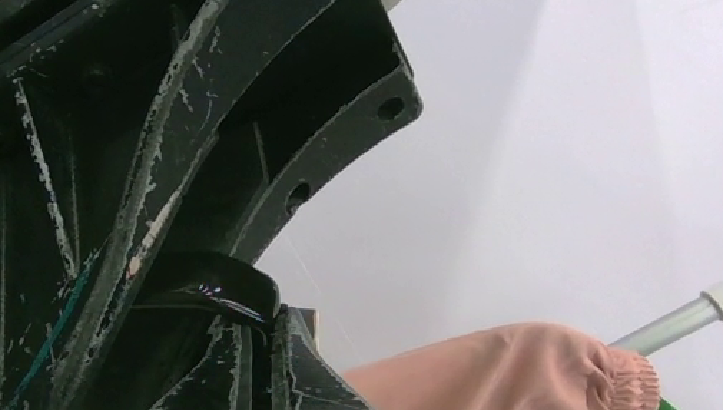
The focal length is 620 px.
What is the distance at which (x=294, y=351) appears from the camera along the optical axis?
0.108 metres

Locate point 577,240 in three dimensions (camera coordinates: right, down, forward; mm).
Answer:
(239, 41, 734)

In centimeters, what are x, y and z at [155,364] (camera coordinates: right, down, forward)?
(-4.6, 3.5, 13.0)

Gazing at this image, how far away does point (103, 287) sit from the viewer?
11.4 cm

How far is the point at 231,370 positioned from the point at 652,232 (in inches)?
27.83

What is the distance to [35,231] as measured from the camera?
0.127m

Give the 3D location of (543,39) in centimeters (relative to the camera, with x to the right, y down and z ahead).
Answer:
(22.4, -20.6, 83.5)

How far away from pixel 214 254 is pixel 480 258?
2.077ft

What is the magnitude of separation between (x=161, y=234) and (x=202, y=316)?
0.022 metres

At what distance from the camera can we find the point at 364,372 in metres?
0.383

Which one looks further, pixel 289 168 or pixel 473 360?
pixel 473 360

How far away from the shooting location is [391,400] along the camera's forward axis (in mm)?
361

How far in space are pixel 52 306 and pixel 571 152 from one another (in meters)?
0.728

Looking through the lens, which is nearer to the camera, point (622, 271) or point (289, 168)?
point (289, 168)

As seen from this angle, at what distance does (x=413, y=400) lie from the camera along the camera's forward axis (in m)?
0.378

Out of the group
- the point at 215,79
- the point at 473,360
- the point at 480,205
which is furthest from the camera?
the point at 480,205

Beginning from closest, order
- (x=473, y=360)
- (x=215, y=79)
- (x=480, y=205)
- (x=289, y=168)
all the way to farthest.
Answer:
(x=215, y=79) < (x=289, y=168) < (x=473, y=360) < (x=480, y=205)

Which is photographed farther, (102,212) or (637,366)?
(637,366)

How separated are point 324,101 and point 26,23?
7.3cm

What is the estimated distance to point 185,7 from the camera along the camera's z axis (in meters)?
0.129

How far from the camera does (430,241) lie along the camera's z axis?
76.9 centimetres

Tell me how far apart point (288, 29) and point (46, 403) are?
8.9 cm

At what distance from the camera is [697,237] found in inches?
27.90
